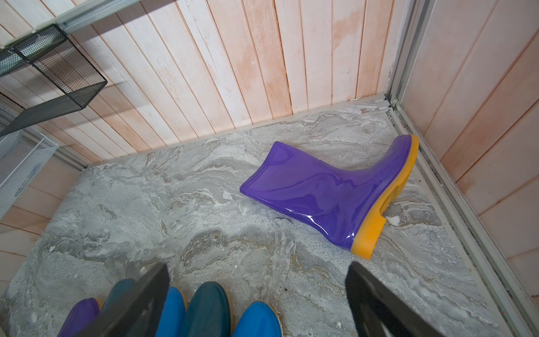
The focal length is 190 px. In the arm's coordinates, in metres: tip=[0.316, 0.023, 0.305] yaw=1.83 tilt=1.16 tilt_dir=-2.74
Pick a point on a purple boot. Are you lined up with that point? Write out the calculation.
Purple boot: at (339, 200)
Where the gripper would land if it went straight down: (313, 312)
Offset right in the image ≈ 0.078 m
Offset up in the image ≈ 0.149 m
Image right, in the arm's axes = (cos(yaw), sin(yaw)) = (cos(1.83), sin(1.83)) = (-0.256, 0.967)
Image up, in the arm's axes = (-sin(yaw), cos(yaw)) = (-0.967, -0.256)
Move = offset right × image right + offset up × image up = 0.078 × (-0.256, 0.967) + 0.149 × (-0.967, -0.256) = (-0.164, 0.037) m
New position = tip + move = (0.316, 0.023) + (-0.164, 0.037) = (0.152, 0.060) m
Distance to move = √((-0.164)² + 0.037²) = 0.168 m
Lined up (within 0.02 m)? 0.168 ≥ 0.02, so no
